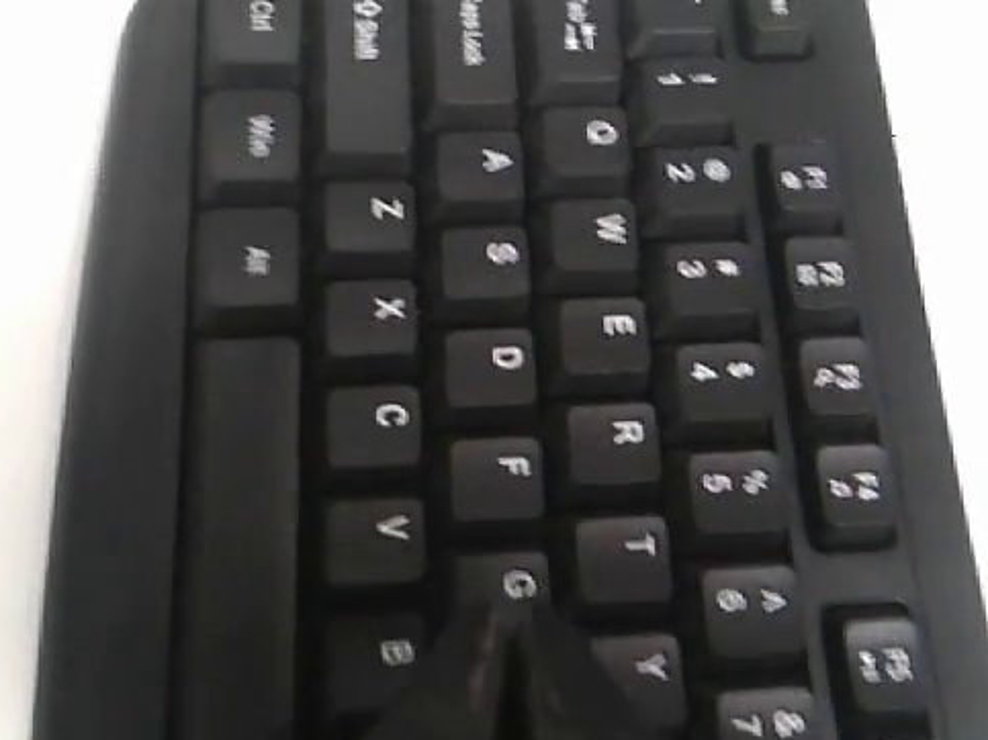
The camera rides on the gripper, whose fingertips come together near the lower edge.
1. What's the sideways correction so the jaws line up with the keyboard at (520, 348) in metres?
The side-to-side move that centers the gripper on the keyboard at (520, 348) is 0.003 m right.
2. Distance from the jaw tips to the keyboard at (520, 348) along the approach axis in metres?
The approach depth from the fingertips to the keyboard at (520, 348) is about 0.058 m.
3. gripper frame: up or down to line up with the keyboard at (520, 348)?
For pointing at the keyboard at (520, 348), the required vertical shift in the end effector's frame is up.
